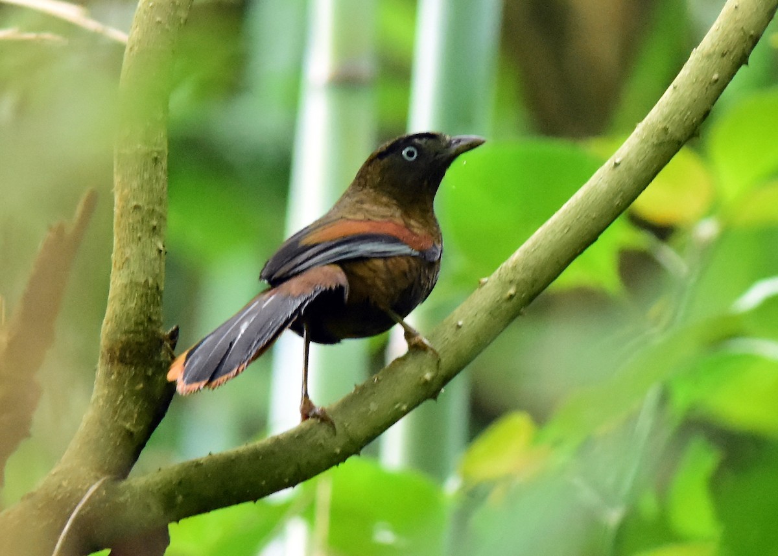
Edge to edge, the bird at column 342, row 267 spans 9.2 centimetres.
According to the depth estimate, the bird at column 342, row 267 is 68.3 centimetres from the camera.
